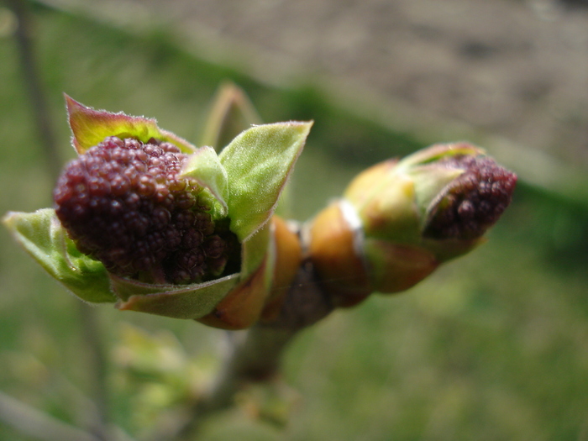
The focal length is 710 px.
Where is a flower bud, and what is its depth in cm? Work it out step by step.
Position in the image: (170, 220)
Edge pixels: (11, 212), (296, 235)
Size in the image = sqrt((296 - 11)^2 + (235 - 212)^2) = 286 px
Actual size ≈ 1.7 cm
Distance from the camera = focal length * actual size / size in the image = 710 * 1.7 / 286 = 4.2 cm
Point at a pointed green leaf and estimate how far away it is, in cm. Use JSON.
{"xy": [114, 125], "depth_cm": 4.4}
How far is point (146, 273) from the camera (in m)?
0.042
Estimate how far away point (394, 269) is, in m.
0.049
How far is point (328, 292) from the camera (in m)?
0.055
